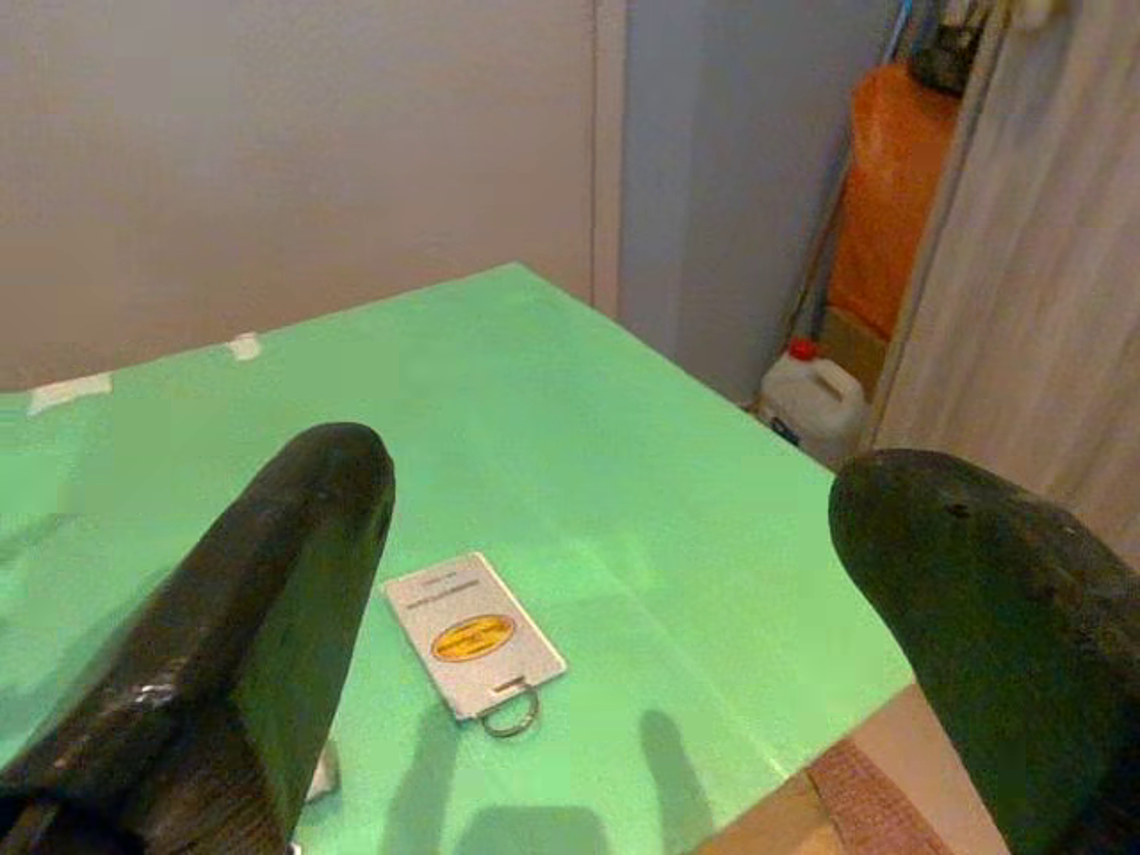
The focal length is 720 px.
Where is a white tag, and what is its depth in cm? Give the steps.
Pixel: (471, 636)
Edge pixels: (421, 658), (517, 603)
Apparent size = √((517 − 421)² + (658 − 603)²) = 111 px
Real size ≈ 4.6 cm
Depth = focal length × real size ÷ apparent size = 720 × 4.6 ÷ 111 = 29.8 cm
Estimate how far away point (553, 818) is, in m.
0.239
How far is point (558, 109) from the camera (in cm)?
83.9
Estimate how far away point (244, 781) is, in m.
0.060
